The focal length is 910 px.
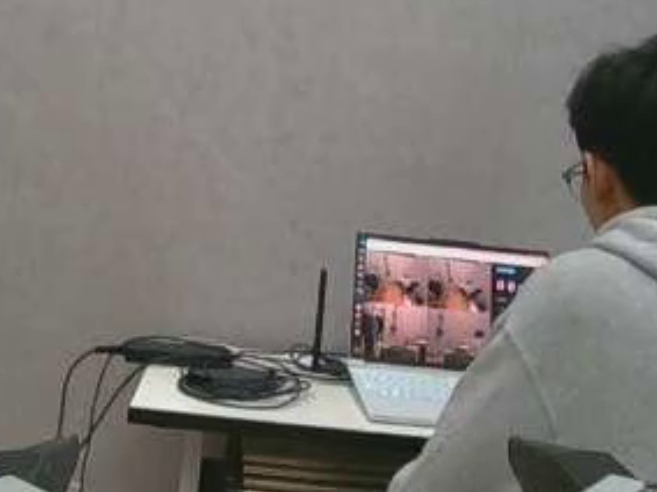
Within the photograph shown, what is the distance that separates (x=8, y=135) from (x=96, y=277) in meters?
0.32

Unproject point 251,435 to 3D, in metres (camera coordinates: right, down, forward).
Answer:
(-0.109, 0.267, 1.277)

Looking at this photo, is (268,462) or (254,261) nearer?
(268,462)

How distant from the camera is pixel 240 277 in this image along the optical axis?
178.5cm

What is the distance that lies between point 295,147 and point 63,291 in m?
0.54

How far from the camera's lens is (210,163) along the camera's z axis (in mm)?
1762

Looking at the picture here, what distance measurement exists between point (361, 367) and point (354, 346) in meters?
0.04

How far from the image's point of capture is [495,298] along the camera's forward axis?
162.5 cm

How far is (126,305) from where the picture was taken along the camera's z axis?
1767mm

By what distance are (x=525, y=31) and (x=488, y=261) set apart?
1.575 feet

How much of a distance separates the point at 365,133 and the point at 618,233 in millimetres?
945

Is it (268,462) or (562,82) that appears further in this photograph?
(562,82)

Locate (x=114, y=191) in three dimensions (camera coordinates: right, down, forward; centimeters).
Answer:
(-41.8, -10.7, 174.7)

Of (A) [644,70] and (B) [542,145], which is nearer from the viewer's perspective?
(A) [644,70]

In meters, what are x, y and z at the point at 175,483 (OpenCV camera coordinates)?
(-0.300, 0.464, 1.753)

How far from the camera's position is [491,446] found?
85.4 centimetres

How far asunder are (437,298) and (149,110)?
2.148ft

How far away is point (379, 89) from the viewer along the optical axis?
5.849 feet

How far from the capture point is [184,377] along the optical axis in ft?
4.64

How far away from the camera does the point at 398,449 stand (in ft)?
4.25

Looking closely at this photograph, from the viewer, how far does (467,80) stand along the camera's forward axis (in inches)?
70.83

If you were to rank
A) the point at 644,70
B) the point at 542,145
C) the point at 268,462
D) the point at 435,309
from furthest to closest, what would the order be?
the point at 542,145 → the point at 435,309 → the point at 268,462 → the point at 644,70

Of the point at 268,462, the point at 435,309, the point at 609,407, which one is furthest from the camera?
the point at 435,309
